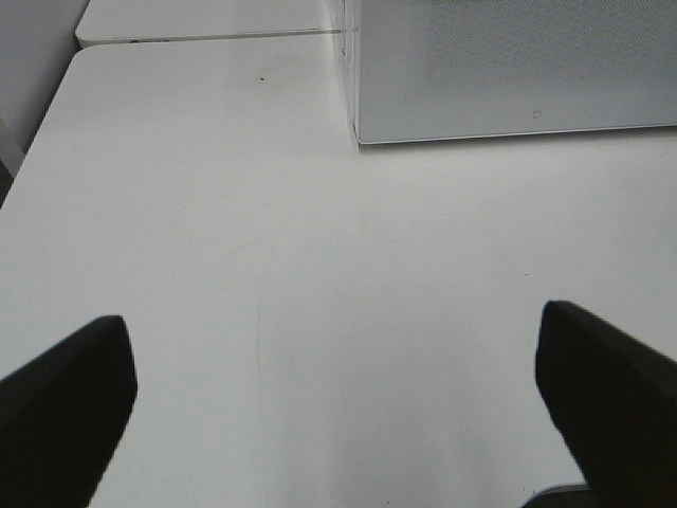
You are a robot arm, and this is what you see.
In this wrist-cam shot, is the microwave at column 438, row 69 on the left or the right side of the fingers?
right
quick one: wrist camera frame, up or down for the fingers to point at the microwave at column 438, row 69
up
